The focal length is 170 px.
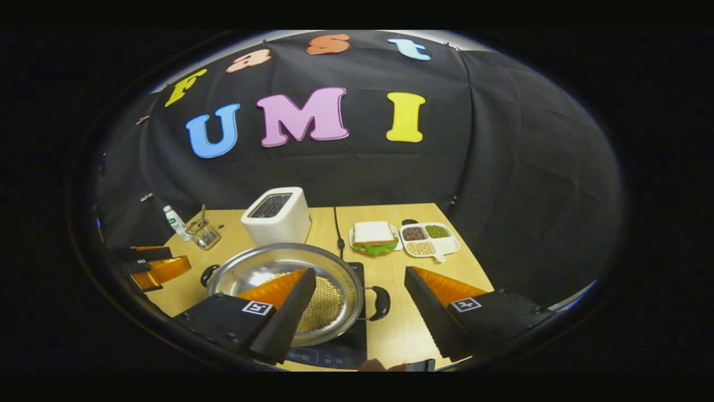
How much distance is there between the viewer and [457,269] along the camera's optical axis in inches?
13.49

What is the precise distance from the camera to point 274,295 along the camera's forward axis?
9.1 cm

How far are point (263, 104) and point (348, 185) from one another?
20.91 inches

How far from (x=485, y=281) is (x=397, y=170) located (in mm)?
550

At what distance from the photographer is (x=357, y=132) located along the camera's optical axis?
1.740 feet

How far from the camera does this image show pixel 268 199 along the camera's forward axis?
42.9 cm

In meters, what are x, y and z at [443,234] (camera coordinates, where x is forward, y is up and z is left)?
(0.460, -0.068, -0.261)

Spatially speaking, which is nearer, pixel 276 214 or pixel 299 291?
pixel 299 291

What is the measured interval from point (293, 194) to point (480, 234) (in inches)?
34.44

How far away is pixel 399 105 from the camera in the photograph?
45.7cm

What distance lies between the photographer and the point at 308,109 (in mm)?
453

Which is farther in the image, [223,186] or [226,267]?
[223,186]

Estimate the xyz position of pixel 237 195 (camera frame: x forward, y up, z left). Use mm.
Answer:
(654, 106, 580)

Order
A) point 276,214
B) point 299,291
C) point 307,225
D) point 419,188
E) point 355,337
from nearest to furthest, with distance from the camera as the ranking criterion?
point 299,291 → point 355,337 → point 276,214 → point 307,225 → point 419,188

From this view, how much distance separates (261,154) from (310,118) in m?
0.254

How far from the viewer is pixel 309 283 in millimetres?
127

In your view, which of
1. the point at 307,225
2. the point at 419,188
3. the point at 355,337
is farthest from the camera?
the point at 419,188

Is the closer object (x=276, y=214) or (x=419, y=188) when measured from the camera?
(x=276, y=214)

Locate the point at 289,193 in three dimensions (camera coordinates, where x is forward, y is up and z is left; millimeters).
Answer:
(444, 67, 191)

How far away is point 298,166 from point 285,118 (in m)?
0.226

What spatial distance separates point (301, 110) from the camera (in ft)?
1.477

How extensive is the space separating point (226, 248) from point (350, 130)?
64.7 centimetres

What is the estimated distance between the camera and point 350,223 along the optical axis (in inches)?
21.38
